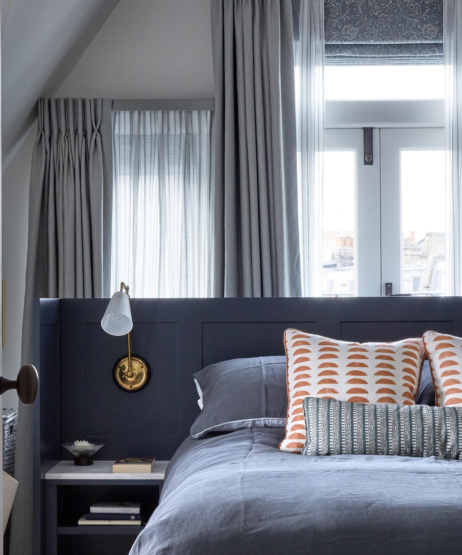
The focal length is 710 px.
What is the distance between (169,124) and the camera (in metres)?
3.45

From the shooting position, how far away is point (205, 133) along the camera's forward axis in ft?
11.3

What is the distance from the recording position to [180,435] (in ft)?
10.9

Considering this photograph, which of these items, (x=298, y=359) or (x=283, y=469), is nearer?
(x=283, y=469)

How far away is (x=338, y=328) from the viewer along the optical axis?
10.9 feet

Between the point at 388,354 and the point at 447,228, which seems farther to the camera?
the point at 447,228

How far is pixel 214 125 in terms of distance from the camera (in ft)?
11.2

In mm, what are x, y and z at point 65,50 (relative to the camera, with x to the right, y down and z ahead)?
(-761, -1039, 3255)

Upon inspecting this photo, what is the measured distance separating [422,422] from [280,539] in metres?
0.89

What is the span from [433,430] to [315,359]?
0.55 m

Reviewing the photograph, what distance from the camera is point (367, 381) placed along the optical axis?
2.65 m

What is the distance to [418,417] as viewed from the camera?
242 cm

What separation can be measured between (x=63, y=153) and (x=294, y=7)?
1.32 metres

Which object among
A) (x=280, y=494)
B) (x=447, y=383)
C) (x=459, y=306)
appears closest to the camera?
(x=280, y=494)

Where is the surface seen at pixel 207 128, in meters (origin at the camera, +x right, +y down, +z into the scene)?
(-0.11, -0.72, 3.43)

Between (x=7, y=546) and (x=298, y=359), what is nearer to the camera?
(x=298, y=359)

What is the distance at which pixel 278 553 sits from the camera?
5.49 ft

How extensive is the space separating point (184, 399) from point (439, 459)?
136cm

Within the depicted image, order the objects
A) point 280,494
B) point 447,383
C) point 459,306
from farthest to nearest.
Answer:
point 459,306 → point 447,383 → point 280,494

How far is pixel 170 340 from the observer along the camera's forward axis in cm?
335

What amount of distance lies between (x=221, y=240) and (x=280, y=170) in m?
0.43

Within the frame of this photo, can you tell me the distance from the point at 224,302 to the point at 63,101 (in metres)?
1.23

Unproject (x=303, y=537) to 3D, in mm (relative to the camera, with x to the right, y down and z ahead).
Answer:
(169, 606, 1690)
